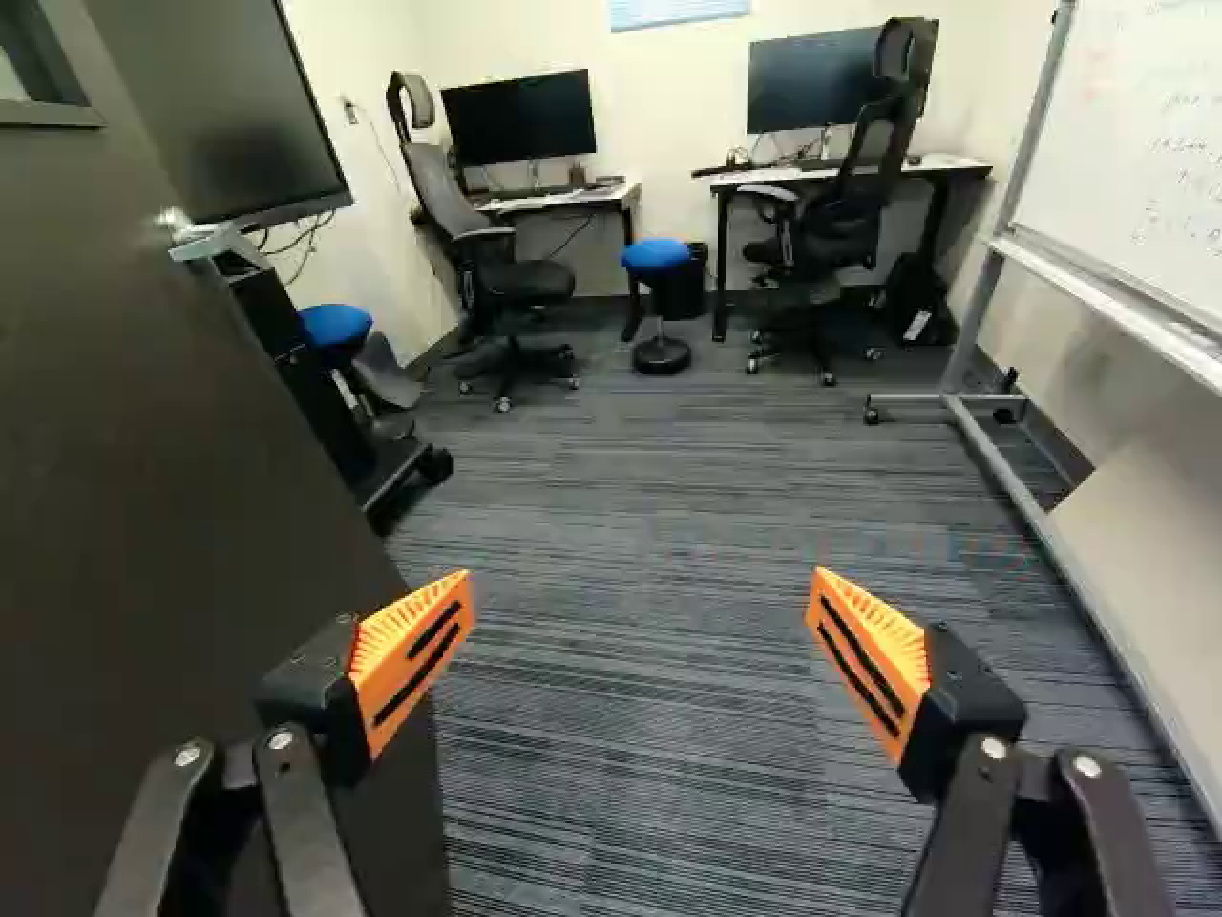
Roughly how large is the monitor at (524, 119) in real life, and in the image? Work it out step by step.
Real span ~ 75.3 cm
Endpoints: (450, 130), (590, 110)
Apparent span = sqrt((590 - 450)**2 + (130 - 110)**2) = 141 px
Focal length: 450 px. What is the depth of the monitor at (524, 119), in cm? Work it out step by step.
Distance from the camera = focal length * real span / apparent span = 450 * 75.3 / 141 = 240.3 cm
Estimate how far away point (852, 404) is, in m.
1.941
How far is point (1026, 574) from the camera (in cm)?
120.8
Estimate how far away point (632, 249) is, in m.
2.044
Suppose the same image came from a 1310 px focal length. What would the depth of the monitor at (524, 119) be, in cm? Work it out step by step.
Distance from the camera = focal length * real span / apparent span = 1310 * 75.3 / 141 = 699.6 cm
